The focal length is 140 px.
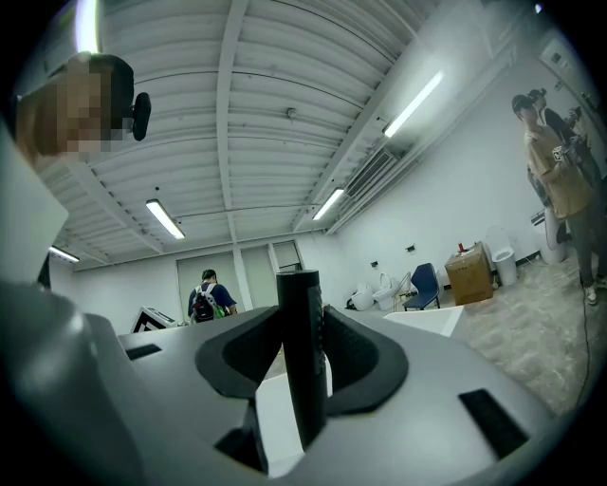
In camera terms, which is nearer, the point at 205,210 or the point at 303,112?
the point at 303,112

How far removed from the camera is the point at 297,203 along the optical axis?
325.8 cm

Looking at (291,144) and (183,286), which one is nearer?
(291,144)

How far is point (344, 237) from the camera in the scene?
460.7 cm

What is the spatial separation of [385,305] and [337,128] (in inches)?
136.65

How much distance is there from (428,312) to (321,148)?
93.66 inches

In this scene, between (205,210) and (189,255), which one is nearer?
(205,210)

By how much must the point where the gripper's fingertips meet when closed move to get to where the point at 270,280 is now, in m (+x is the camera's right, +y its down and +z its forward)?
(-0.903, 1.099, 3.757)

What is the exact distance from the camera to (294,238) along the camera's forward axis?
174.78 inches

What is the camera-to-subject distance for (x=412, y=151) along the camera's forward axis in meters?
1.914

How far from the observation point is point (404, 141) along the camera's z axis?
214.5 centimetres

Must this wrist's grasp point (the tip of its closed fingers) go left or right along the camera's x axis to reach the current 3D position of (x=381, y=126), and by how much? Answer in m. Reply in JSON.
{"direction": "right", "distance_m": 1.247}

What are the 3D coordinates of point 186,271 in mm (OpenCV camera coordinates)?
(-3082, 860, 3109)

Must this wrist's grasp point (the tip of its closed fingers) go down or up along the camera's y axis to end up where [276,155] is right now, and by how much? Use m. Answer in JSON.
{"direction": "up", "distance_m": 1.253}

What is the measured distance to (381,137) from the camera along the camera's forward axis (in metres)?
1.955

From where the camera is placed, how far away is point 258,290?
364.7 centimetres

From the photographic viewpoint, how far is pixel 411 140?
6.914 ft

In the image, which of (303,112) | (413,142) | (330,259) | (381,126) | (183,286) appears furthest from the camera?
(330,259)

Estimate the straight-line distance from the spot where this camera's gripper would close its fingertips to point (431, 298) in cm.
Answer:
211.2

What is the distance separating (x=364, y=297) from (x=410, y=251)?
1.639 m

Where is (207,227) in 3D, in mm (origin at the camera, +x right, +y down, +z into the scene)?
(-2165, -271, 2868)

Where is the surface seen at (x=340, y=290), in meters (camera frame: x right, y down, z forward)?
(1.120, 1.574, 4.150)

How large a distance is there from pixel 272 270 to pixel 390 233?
325.4 cm

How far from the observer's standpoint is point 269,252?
13.450ft

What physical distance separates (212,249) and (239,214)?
4.842 feet

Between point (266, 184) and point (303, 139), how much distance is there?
995 mm

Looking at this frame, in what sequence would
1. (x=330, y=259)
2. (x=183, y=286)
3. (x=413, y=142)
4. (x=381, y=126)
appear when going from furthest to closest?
(x=330, y=259)
(x=183, y=286)
(x=413, y=142)
(x=381, y=126)
